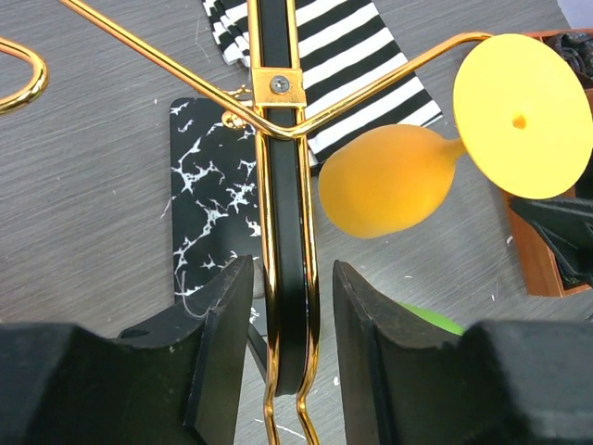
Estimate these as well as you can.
The range from the camera to the surface at (31, 108) is three hundred seventy-five millimetres.
The surface at (39, 165) lies at roughly three hundred seventy millimetres from the camera.
Comparing the surface at (20, 64) and the surface at (536, 139), the smaller distance from the camera belongs to the surface at (536, 139).
The depth of the surface at (526, 260) is four hundred seventy-six millimetres.
